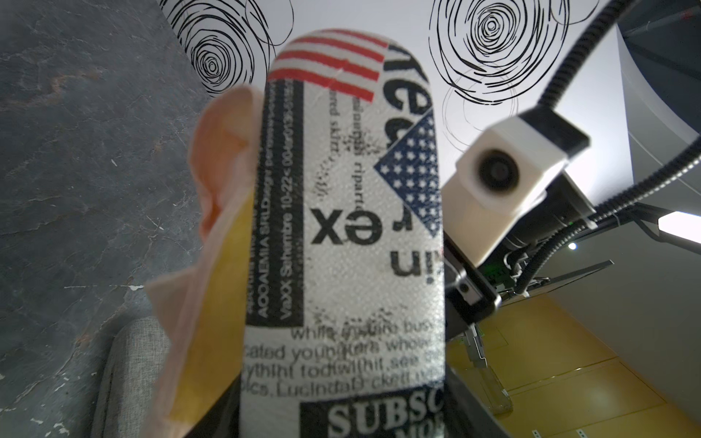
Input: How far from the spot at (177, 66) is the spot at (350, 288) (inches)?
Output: 26.0 in
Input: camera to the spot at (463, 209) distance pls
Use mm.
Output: 148 mm
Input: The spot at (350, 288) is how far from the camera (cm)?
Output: 6.9 cm
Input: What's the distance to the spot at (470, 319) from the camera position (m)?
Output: 0.155 m
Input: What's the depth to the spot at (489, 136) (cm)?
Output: 10.9 cm
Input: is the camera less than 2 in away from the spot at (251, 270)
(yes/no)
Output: no
